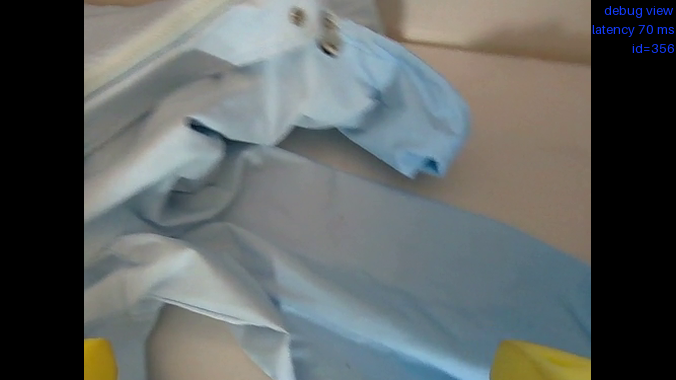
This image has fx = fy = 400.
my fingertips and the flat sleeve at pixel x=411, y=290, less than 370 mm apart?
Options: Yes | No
Yes
